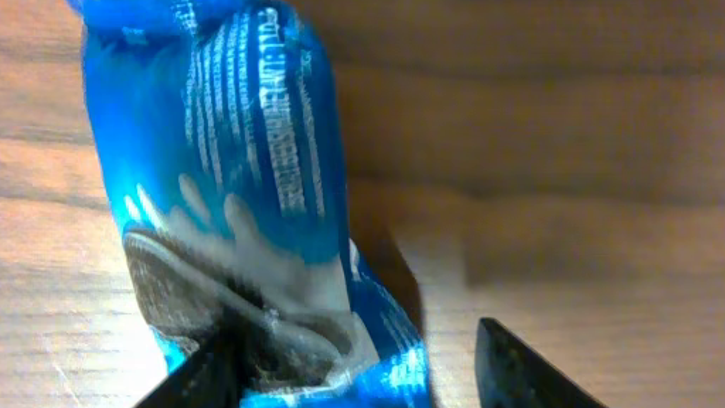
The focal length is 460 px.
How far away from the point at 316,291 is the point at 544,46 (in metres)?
0.071

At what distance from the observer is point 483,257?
0.362 ft

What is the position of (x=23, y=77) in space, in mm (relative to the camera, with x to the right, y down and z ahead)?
(-75, -28, 98)

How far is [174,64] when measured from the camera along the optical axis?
0.075 m

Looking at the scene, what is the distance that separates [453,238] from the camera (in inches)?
4.29

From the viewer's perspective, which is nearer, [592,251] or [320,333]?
[320,333]

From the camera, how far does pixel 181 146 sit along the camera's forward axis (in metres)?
0.075

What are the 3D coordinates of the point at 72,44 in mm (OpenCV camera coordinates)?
(-63, -35, 97)

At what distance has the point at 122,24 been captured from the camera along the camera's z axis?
79 mm

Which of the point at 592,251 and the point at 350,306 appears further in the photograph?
the point at 592,251

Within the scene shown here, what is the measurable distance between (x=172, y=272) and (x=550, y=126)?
8.5cm

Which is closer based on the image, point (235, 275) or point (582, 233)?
point (235, 275)

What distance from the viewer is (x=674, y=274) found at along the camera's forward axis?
4.45 inches

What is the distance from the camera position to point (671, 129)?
10.5 centimetres

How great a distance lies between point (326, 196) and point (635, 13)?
0.079 metres

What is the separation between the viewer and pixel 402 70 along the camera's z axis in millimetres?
100

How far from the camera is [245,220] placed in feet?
0.254

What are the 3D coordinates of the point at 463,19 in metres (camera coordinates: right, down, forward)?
(0.022, -0.040, 0.099)

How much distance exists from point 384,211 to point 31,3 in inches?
3.50

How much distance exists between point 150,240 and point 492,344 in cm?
6.6

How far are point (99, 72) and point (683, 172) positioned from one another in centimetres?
12.4
